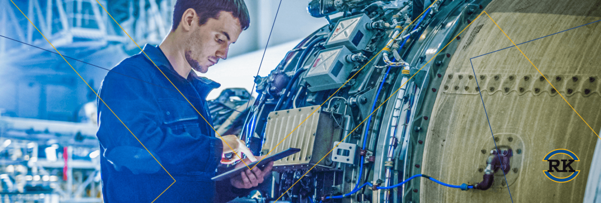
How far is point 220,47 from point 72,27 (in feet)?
2.91

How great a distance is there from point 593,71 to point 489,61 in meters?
0.57

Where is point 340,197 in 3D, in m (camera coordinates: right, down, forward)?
(0.29, 0.70, 3.27)

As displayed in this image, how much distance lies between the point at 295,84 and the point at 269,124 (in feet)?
1.53

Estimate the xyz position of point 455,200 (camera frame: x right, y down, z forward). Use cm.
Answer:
(97, 62, 279)

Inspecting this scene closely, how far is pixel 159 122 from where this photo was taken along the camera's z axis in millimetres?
2672

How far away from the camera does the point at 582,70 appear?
8.63 feet

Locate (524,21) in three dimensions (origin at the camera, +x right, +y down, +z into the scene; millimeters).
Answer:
(1474, -528, 2953)

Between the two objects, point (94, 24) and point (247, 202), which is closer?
point (94, 24)

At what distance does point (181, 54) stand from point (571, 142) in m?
2.39

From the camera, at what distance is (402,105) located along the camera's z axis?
10.3ft

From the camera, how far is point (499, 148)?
107 inches

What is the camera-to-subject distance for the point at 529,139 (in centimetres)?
265

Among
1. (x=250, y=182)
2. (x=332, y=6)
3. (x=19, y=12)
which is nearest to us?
(x=19, y=12)

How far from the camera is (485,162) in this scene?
2.73 m

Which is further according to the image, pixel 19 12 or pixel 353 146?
pixel 353 146

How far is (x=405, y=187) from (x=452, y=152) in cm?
38

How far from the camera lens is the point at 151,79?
2.72 metres

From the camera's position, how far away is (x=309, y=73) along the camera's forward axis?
3611 millimetres

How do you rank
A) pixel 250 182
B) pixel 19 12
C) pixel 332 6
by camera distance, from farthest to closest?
pixel 332 6 → pixel 250 182 → pixel 19 12

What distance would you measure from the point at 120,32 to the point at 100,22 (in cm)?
13

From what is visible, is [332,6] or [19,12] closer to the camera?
[19,12]

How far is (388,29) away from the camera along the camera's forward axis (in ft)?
12.5
